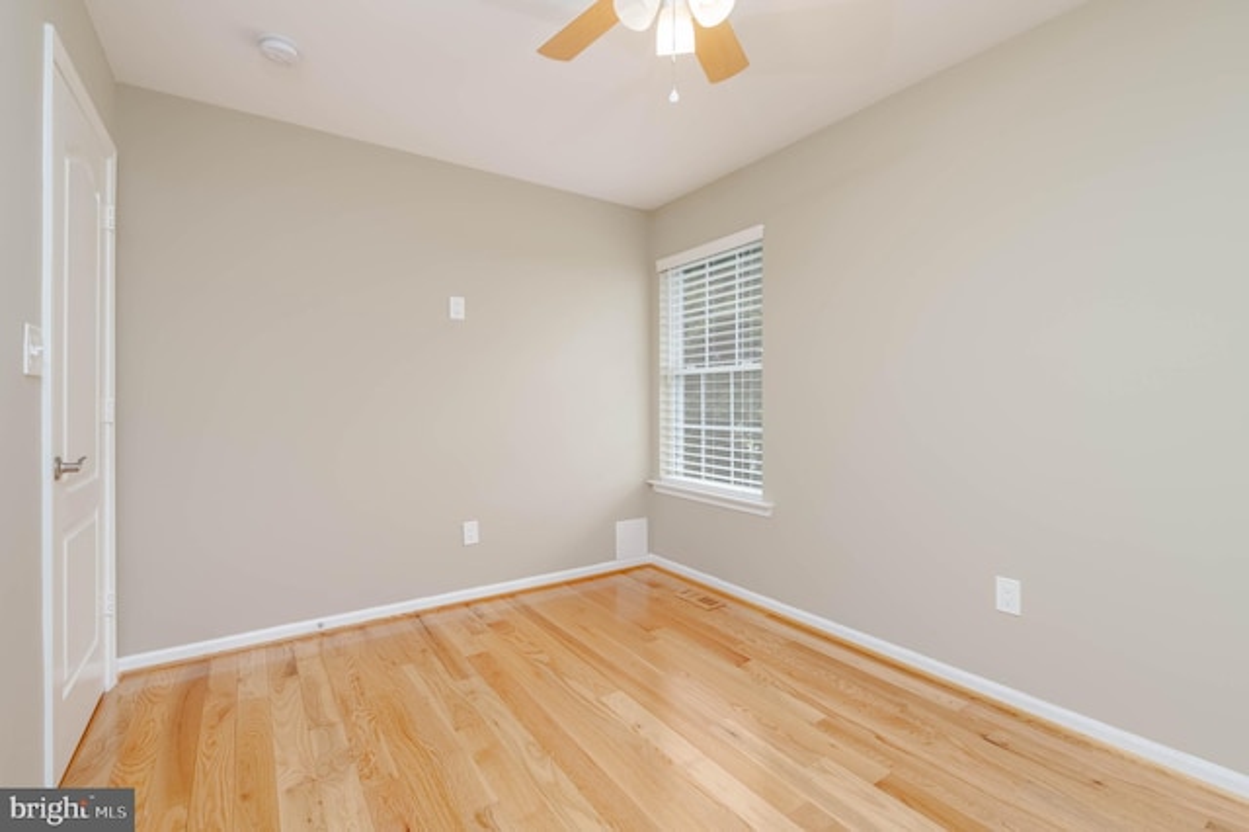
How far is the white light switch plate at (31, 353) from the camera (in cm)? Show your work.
Opposite edges: (32, 324), (31, 377)
True span ~ 13.9 cm
Span in the image = sqrt((32 - 31)**2 + (377 - 324)**2) = 53 px
Focal length ~ 540 px
Depth = focal length * true span / span in the image = 540 * 13.9 / 53 = 141.6 cm
